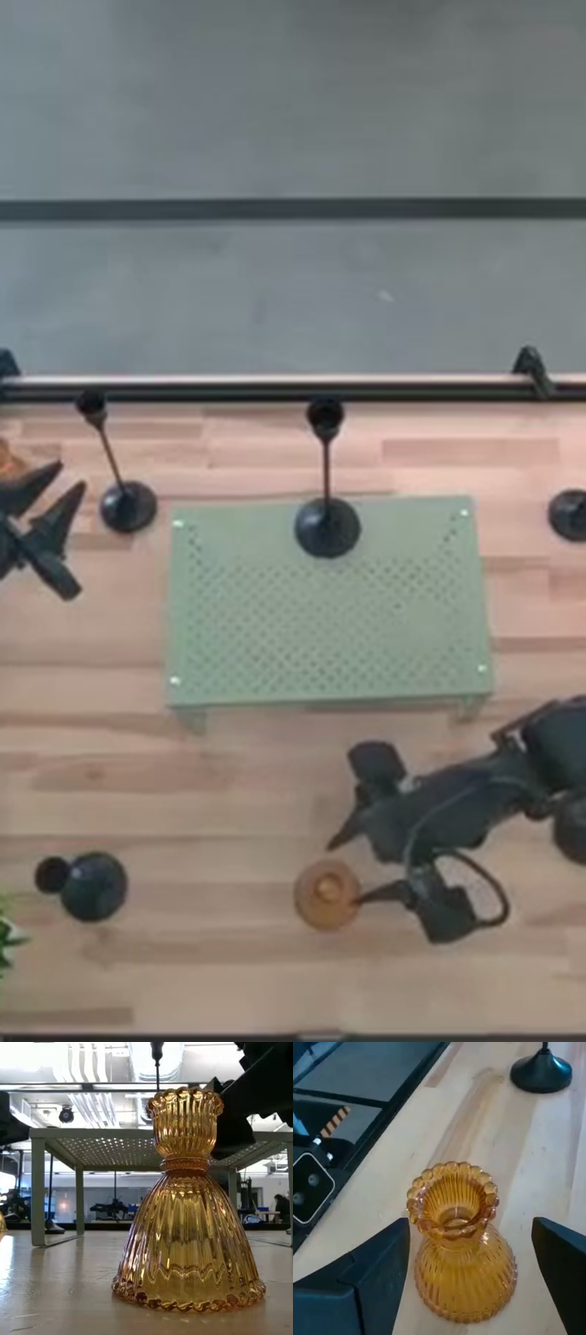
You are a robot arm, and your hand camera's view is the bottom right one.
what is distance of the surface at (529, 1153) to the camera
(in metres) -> approx. 0.23 m
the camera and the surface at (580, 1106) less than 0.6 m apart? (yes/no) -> yes
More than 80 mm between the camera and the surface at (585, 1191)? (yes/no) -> yes
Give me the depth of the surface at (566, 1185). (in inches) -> approx. 8 in
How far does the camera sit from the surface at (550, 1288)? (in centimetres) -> approx. 9 cm
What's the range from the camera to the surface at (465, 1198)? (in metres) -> approx. 0.12 m
